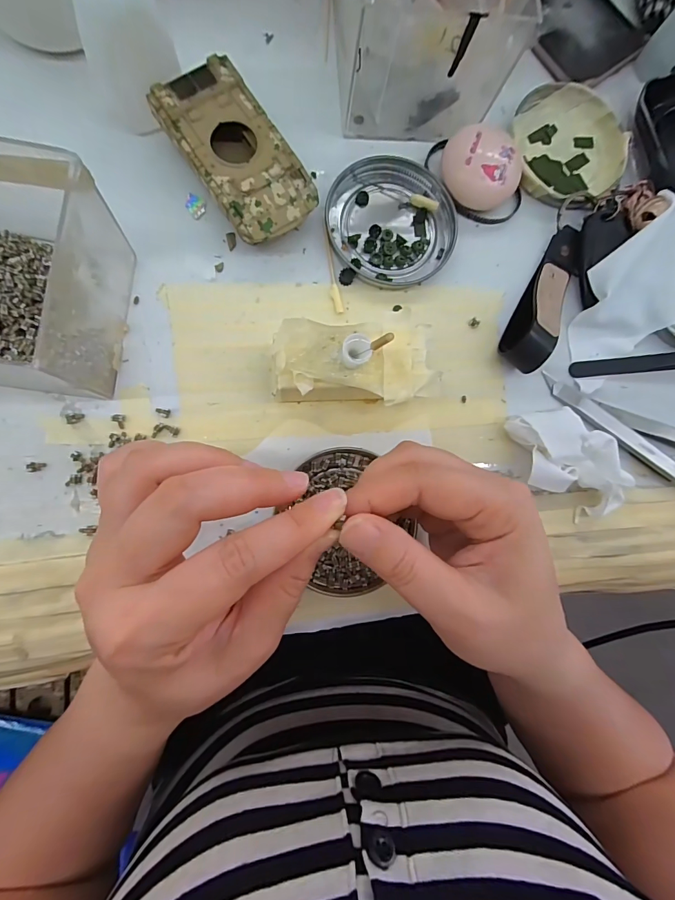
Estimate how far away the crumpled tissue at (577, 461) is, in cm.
23.8
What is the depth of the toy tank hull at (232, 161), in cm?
22.7
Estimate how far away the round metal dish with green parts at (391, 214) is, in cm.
24.4
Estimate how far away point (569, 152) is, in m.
0.257
